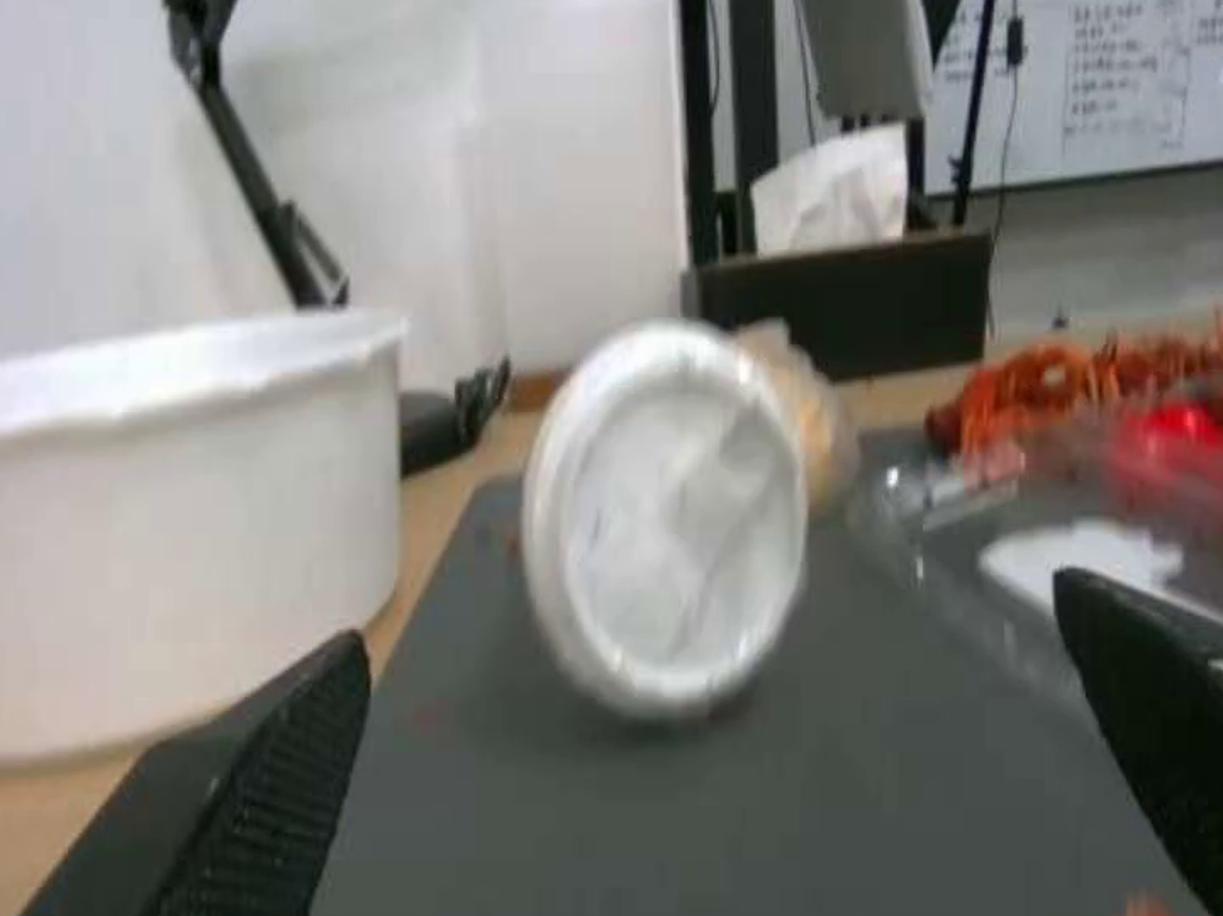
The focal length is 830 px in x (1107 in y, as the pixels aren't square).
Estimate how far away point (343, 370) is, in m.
0.295
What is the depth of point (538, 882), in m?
0.204
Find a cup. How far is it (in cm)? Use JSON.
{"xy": [667, 519], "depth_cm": 23.3}
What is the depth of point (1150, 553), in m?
0.290
